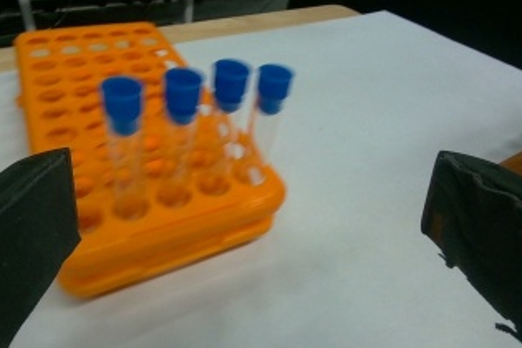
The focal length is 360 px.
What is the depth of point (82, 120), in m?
0.225
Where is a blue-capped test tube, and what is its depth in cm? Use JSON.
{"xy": [121, 88], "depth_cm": 13.2}
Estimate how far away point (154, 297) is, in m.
0.192
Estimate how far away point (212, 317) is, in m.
0.187
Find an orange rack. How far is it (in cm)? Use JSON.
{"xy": [128, 251], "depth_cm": 16.4}
